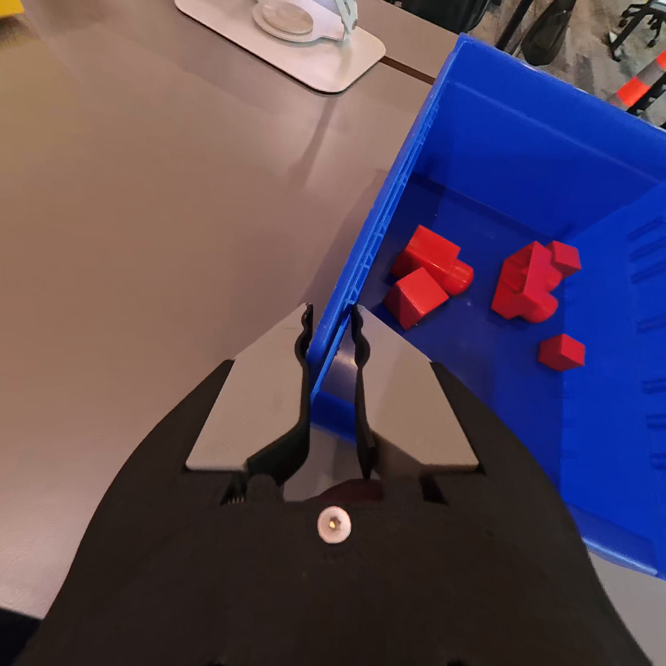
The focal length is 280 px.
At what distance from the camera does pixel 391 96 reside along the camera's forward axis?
1.133 feet

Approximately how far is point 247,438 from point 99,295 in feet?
0.609

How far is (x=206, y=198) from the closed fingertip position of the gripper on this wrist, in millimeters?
164

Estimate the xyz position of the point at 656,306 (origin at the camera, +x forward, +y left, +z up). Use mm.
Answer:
(193, -224, 18)

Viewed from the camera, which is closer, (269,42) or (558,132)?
(558,132)

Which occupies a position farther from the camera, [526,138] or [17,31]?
[17,31]

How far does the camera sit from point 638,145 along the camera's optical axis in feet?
0.722

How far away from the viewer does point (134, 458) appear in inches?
2.52

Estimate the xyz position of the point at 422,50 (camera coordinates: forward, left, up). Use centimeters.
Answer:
(40.5, -13.0, 40.9)

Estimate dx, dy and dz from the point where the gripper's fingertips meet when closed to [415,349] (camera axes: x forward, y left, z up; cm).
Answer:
(-5.1, -3.0, -2.0)

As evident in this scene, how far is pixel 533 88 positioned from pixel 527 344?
0.200 m

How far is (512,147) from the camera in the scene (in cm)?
24.8

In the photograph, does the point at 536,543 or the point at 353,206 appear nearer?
the point at 536,543

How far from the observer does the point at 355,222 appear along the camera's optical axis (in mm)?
256

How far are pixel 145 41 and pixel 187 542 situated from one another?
0.453 metres

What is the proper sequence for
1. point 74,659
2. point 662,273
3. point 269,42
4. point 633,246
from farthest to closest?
point 269,42, point 633,246, point 662,273, point 74,659

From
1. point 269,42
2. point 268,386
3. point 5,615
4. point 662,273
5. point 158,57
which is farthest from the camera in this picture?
point 269,42

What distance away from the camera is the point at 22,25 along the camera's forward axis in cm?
26.5

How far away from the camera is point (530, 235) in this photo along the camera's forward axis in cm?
29.4

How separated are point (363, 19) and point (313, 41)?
0.421ft

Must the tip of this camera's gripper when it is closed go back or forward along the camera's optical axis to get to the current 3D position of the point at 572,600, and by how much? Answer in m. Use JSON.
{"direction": "back", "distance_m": 0.108}

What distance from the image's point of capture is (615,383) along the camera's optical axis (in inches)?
7.67

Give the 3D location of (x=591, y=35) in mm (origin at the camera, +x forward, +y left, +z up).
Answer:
(2863, -2649, 3051)

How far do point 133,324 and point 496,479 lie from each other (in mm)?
210

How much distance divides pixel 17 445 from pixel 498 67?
399 millimetres

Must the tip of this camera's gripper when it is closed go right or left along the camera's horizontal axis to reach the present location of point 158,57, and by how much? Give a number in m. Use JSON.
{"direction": "left", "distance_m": 0.178}

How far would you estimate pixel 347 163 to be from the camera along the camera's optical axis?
283 mm
